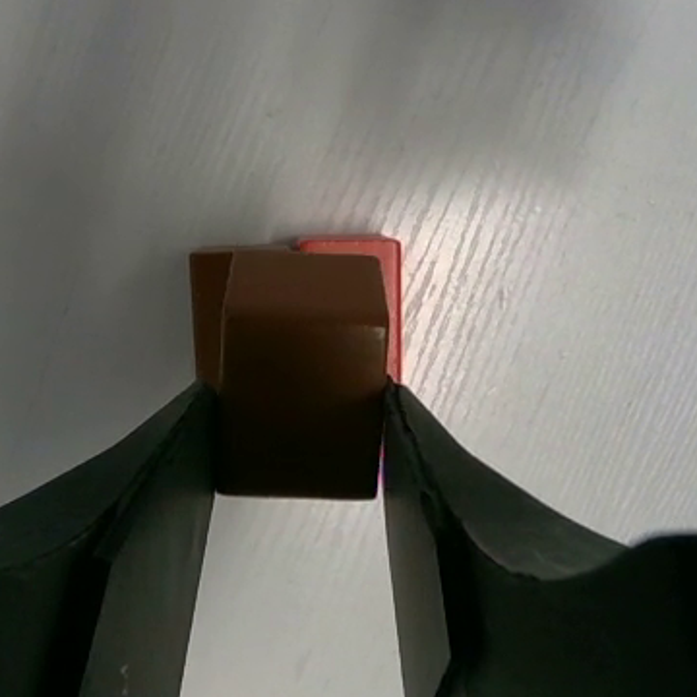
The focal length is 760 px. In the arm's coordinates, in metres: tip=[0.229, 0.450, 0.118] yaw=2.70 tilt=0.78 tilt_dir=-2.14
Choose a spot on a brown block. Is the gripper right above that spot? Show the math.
Brown block: pixel (303, 380)
Going straight down, the gripper lands at: (299, 398)
Error right in the image ≈ -0.001 m
Error up in the image ≈ 0.006 m
Image right, in the arm's axes = (cos(yaw), sin(yaw)) = (cos(2.70), sin(2.70)) = (-0.904, 0.427)
Image up, in the arm's axes = (-sin(yaw), cos(yaw)) = (-0.427, -0.904)
Move = error right * image right + error up * image up = -0.001 * (-0.904, 0.427) + 0.006 * (-0.427, -0.904) = (-0.002, -0.006) m
Goal = tip + move = (0.229, 0.450) + (-0.002, -0.006) = (0.227, 0.444) m
Length of the move = sqrt((-0.002)^2 + (-0.006)^2) = 0.006 m
Lined up (within 0.02 m)? 0.006 < 0.02, so yes
